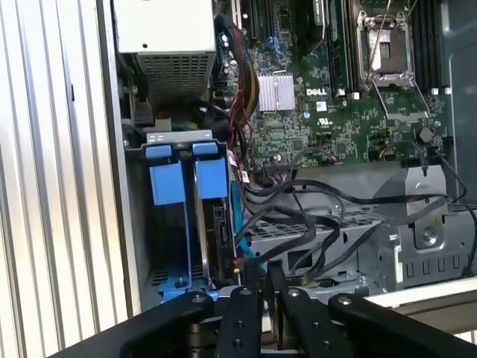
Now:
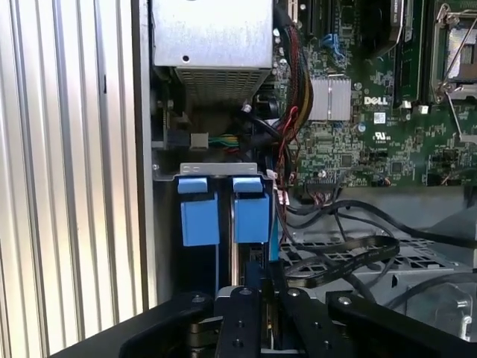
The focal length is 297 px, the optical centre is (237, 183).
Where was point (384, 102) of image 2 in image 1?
[324, 92]
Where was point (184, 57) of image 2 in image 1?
[143, 45]
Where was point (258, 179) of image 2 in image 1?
[213, 143]
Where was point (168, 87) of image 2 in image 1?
[133, 76]
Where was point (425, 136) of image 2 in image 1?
[361, 120]
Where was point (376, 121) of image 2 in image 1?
[318, 109]
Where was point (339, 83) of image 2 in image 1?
[283, 78]
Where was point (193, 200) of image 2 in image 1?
[160, 164]
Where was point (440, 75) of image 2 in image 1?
[366, 68]
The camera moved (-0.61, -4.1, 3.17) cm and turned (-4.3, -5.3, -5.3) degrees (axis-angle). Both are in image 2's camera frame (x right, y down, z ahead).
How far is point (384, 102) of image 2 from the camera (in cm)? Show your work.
In image 1: (324, 92)
Lens distortion: small
Without the rotation = (324, 92) rotated by (4.3, 5.3, 5.3) degrees = (367, 74)
Disparity in y = 74 - 102 = -28 px
Pixels from centre = 74 - 183 = -109 px
Depth = (focal length * move down - pixels from centre * move ahead) / disparity = (297 * (-4.1) - (-109) * 3.17) / (-28) = (-1217.7 - (-345.53)) / (-28) = -872.17 / (-28) = 31.1 cm
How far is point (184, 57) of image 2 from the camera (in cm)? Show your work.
In image 1: (143, 45)
Lens distortion: small
Without the rotation = (143, 45) rotated by (4.3, 5.3, 5.3) degrees = (184, 13)
Disparity in y = 13 - 57 = -44 px
Pixels from centre = 13 - 183 = -170 px
Depth = (focal length * move down - pixels from centre * move ahead) / disparity = (297 * (-4.1) - (-170) * 3.17) / (-44) = (-1217.7 - (-538.9)) / (-44) = -678.8 / (-44) = 15.4 cm
